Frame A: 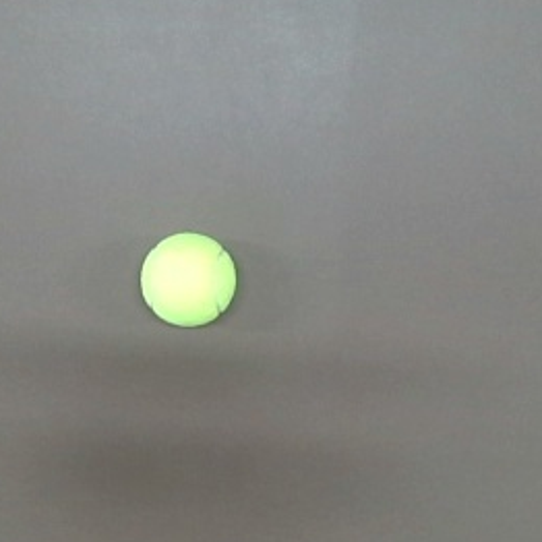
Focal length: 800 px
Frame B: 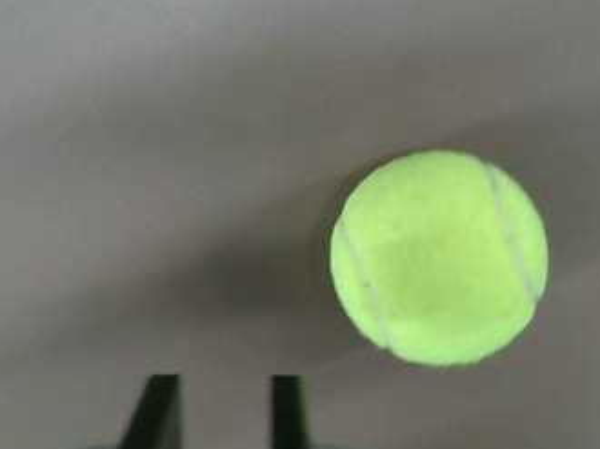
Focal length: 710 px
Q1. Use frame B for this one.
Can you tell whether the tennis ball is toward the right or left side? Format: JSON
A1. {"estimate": "right"}

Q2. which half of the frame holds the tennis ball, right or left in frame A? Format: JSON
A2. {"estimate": "left"}

